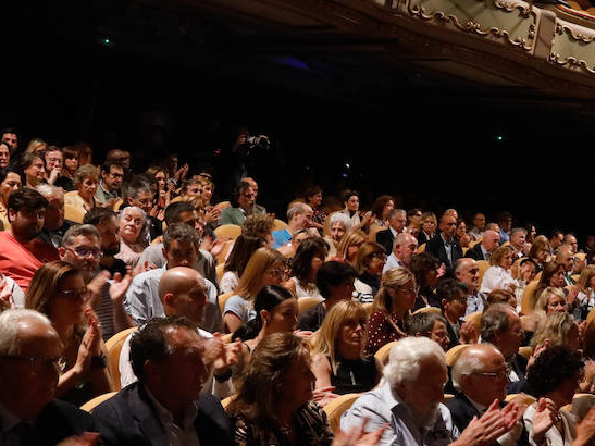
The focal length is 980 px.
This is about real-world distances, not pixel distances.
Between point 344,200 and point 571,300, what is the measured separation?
10.1 feet

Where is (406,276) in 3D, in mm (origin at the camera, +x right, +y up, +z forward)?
(499, -246, 4469)

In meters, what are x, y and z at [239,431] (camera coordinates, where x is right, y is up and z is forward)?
(-0.15, -0.55, 2.60)

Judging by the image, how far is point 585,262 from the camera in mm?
8685

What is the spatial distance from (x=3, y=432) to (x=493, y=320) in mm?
2293

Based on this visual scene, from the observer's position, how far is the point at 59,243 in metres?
4.70

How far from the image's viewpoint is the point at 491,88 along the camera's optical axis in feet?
37.3

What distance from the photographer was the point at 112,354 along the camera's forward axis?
3.40 m

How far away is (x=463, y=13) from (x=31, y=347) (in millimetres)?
7486

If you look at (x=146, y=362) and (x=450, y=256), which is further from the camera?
(x=450, y=256)

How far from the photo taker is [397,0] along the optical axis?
28.0 ft

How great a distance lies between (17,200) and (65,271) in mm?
1387

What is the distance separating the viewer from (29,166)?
6601mm

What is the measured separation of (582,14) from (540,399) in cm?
769

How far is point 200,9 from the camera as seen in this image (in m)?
9.96

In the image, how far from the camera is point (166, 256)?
14.4 ft

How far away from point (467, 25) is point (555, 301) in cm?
398

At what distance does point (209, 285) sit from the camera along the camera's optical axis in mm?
3880

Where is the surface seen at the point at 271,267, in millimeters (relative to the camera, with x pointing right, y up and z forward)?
(-101, -184, 4084)
